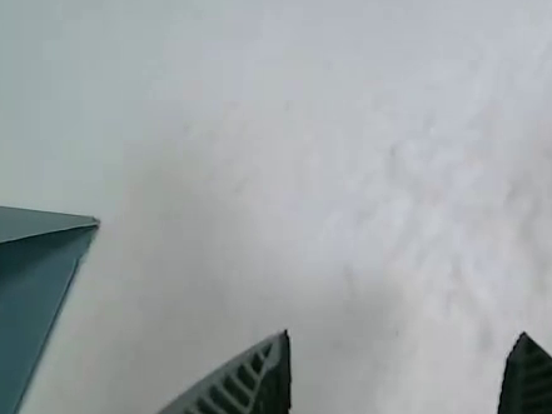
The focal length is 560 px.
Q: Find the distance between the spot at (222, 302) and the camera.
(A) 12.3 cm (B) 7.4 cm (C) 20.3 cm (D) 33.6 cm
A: (C) 20.3 cm
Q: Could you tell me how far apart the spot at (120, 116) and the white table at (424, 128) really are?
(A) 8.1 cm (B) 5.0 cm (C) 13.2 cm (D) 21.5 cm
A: (C) 13.2 cm
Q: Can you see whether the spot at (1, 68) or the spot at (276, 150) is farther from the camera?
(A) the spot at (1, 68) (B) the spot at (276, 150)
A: (A) the spot at (1, 68)
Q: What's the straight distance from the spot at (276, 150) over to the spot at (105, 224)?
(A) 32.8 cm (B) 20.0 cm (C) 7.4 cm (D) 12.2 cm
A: (C) 7.4 cm
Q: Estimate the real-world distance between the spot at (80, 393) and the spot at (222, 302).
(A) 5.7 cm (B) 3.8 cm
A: (A) 5.7 cm
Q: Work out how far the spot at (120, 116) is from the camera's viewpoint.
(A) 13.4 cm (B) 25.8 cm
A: (B) 25.8 cm
